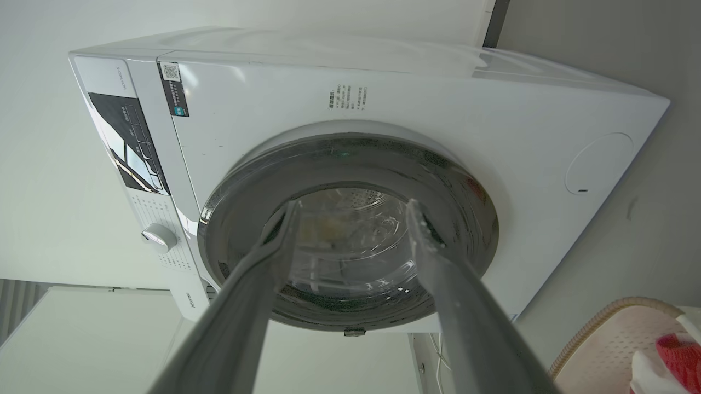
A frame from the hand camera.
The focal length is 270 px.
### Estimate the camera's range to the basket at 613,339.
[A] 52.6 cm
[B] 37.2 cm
B

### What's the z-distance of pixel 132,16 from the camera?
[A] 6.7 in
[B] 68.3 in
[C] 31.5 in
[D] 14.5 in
C

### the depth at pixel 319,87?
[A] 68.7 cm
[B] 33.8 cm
B

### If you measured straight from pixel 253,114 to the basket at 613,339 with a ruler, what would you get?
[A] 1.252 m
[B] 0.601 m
B

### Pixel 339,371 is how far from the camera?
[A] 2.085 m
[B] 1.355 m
B

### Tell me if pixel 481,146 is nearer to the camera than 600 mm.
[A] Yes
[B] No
A

